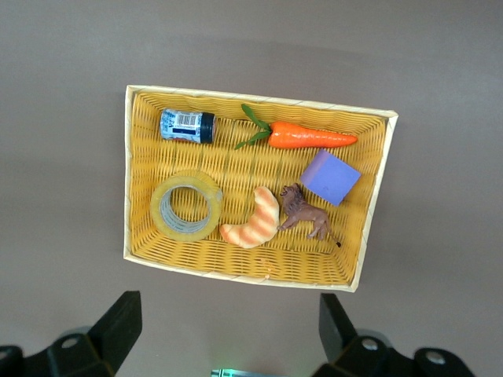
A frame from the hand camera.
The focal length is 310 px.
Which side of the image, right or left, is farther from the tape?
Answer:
Right.
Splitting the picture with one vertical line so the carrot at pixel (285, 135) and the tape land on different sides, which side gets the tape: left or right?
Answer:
Left.
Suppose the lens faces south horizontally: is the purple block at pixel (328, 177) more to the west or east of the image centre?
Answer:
West.
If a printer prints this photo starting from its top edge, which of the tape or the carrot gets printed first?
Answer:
The carrot.
